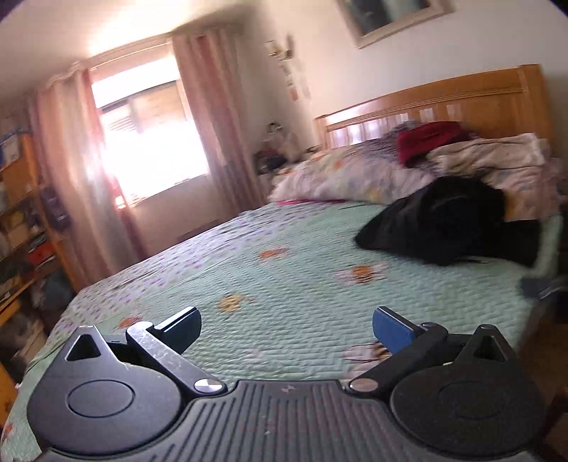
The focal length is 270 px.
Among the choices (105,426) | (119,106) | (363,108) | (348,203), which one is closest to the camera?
(105,426)

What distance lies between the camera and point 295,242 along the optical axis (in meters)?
1.015

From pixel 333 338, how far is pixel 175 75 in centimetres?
304.1

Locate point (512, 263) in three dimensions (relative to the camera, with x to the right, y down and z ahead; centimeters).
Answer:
(51.3, 3.8, 44.4)

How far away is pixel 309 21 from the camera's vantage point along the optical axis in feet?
5.211

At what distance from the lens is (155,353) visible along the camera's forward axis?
0.242ft

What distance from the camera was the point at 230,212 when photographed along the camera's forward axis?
102.96 inches

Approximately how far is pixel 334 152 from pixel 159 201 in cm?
170.8

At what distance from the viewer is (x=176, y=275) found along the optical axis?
110.1 centimetres

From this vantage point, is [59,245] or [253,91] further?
[253,91]

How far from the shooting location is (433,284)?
0.505 m

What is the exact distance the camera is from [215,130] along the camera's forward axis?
2412mm

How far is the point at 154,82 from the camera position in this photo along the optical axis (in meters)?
2.257

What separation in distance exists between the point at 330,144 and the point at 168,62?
81.87 inches

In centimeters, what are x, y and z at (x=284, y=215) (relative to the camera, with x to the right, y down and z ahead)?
(-2.0, -17.1, 146.8)

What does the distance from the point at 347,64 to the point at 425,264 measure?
1684 millimetres

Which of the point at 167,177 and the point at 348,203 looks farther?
the point at 167,177

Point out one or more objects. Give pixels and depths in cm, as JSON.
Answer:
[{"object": "bed", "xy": [284, 302], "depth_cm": 65.0}]
